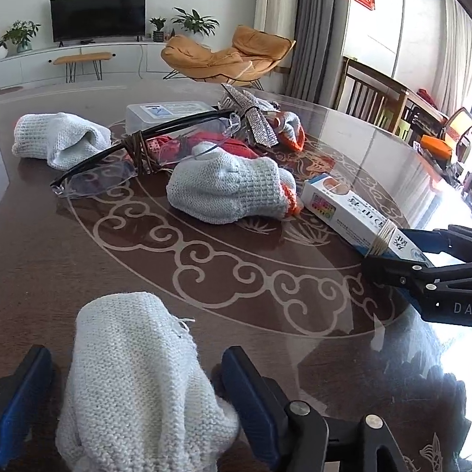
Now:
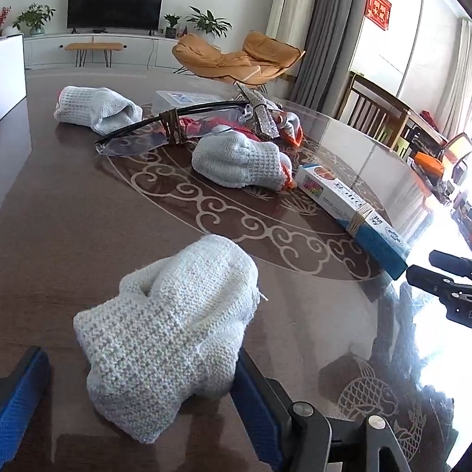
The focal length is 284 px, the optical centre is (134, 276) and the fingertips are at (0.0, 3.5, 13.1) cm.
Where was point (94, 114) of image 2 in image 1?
[50, 147]
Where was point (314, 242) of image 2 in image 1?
[327, 285]
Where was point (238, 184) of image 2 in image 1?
[229, 219]
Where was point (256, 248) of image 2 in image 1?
[251, 312]
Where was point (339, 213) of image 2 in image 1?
[356, 238]
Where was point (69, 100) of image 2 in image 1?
[25, 132]
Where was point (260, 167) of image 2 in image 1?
[255, 195]
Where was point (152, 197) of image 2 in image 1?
[118, 253]
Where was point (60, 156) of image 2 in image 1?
[22, 199]
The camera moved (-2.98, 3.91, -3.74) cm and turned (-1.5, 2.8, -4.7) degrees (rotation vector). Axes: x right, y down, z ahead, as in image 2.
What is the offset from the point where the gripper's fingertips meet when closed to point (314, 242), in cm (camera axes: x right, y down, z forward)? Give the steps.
Same point in image 1: (327, 285)
Lens distortion: too large to triangulate
Depth by eye ≈ 19.5 cm
Right of the camera ≈ 14.5 cm
Down from the camera ≈ -2.8 cm
From the fingertips = (right, down, depth) - fingertips = (14.5, -2.8, 19.5) - (0.0, 3.5, 13.1) = (14.5, -6.3, 6.4) cm
If I closed now, would that point be between the fingertips? no
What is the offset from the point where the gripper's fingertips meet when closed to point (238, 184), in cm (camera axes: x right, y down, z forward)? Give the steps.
Same point in image 1: (229, 219)
Lens distortion: too large to triangulate
Depth by eye ≈ 21.4 cm
Right of the camera ≈ 8.6 cm
Down from the camera ≈ -7.6 cm
From the fingertips = (right, down, depth) - fingertips = (8.6, -7.6, 21.4) - (0.0, 3.5, 13.1) = (8.6, -11.1, 8.3) cm
If I closed now, would that point be between the fingertips? no
